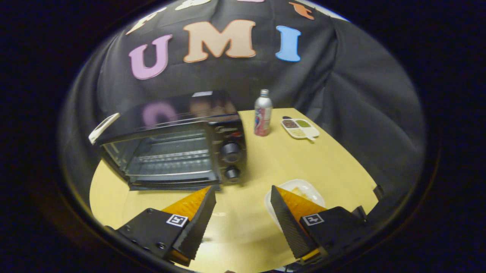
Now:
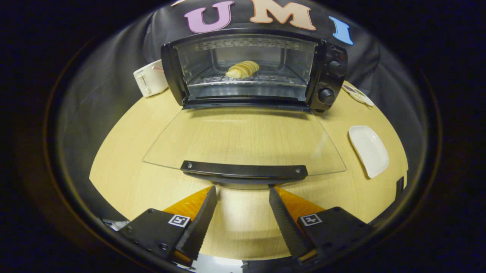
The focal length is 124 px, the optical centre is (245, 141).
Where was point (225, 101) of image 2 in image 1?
[156, 185]
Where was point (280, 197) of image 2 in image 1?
on the gripper
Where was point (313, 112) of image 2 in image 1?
[231, 181]
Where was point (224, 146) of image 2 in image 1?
hidden
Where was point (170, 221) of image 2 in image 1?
on the gripper
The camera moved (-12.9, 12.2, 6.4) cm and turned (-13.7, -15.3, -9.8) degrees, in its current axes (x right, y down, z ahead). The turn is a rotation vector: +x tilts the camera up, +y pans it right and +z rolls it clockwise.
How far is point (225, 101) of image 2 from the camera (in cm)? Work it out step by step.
In image 1: (156, 185)
Lens distortion: too large to triangulate
Estimated depth ~ 23.7 cm
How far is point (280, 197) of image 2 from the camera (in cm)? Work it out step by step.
In image 1: it moves with the camera, so can't triangulate
Estimated depth ~ 11.2 cm
